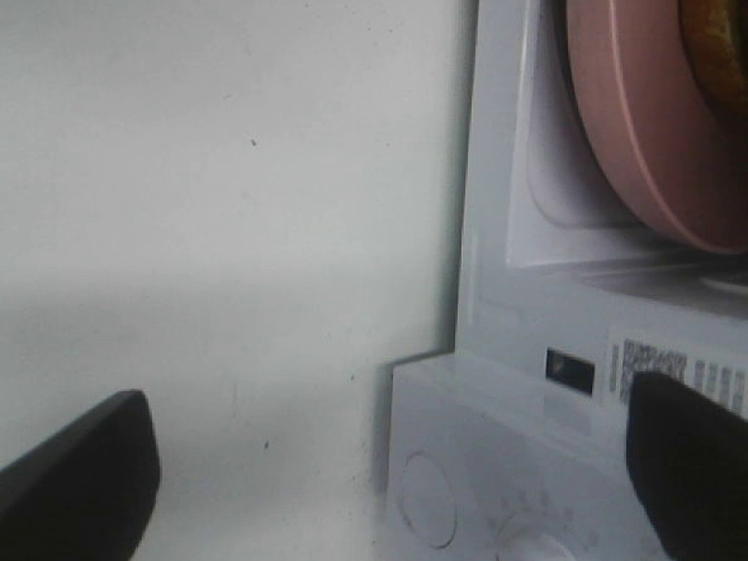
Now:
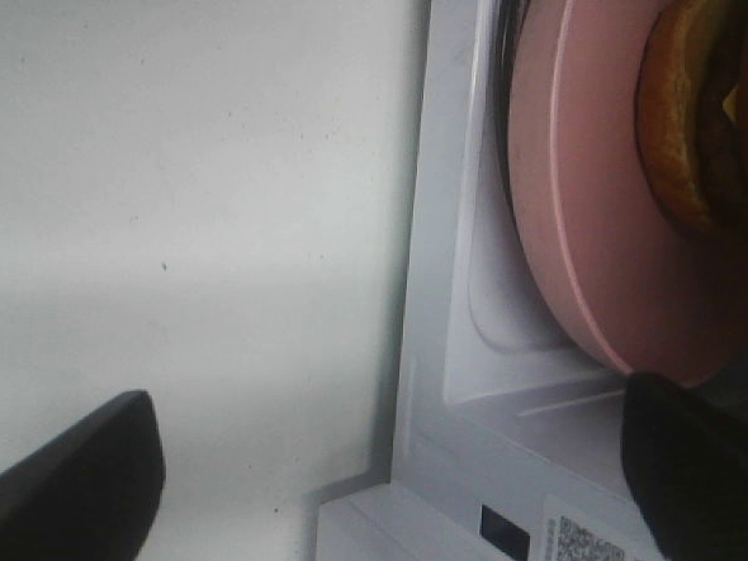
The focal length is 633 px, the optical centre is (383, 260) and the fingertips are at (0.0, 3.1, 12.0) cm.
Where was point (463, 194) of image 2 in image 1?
[522, 70]
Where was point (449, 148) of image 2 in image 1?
[508, 30]
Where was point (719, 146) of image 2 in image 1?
out of view
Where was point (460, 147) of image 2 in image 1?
[519, 26]
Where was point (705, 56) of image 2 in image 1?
out of view
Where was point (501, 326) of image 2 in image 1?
[558, 202]
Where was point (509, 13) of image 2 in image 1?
out of view
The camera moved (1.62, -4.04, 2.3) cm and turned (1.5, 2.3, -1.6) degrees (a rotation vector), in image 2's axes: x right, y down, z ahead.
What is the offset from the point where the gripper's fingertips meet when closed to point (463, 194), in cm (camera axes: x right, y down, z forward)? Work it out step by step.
Match in image 1: (522, 70)
Lens distortion: small
Corrected for the turn = (522, 70) rotated by (-1.5, -2.3, 1.6) degrees = (500, 93)
Disparity in y = 93 - 194 = -101 px
Pixels from centre = 93 - 260 = -167 px
Depth = (focal length * move down - pixels from centre * move ahead) / disparity = (633 * (-4.04) - (-167) * 2.3) / (-101) = (-2557.32 - (-384.1)) / (-101) = -2173.22 / (-101) = 21.5 cm
Right of the camera = (x - centre x) * depth / focal length = (463 - 383) * 21.5 / 633 = 2.7 cm
Down from the camera = (y - centre y) * depth / focal length = (194 - 260) * 21.5 / 633 = -2.2 cm
From the fingertips = (right, down, depth) - fingertips = (2.7, -2.2, 21.5) - (0.0, 3.1, 12.0) = (2.7, -5.3, 9.5) cm
Between the fingers? no
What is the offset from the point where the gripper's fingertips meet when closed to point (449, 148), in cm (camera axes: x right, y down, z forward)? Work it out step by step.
Match in image 1: (508, 30)
Lens distortion: small
Corrected for the turn = (508, 30) rotated by (-1.5, -2.3, 1.6) degrees = (487, 53)
Disparity in y = 53 - 148 = -95 px
Pixels from centre = 53 - 260 = -207 px
Depth = (focal length * move down - pixels from centre * move ahead) / disparity = (633 * (-4.04) - (-207) * 2.3) / (-95) = (-2557.32 - (-476.1)) / (-95) = -2081.22 / (-95) = 21.9 cm
Right of the camera = (x - centre x) * depth / focal length = (449 - 383) * 21.9 / 633 = 2.3 cm
Down from the camera = (y - centre y) * depth / focal length = (148 - 260) * 21.9 / 633 = -3.9 cm
From the fingertips = (right, down, depth) - fingertips = (2.3, -3.9, 21.9) - (0.0, 3.1, 12.0) = (2.3, -7.0, 9.9) cm
Between the fingers? no
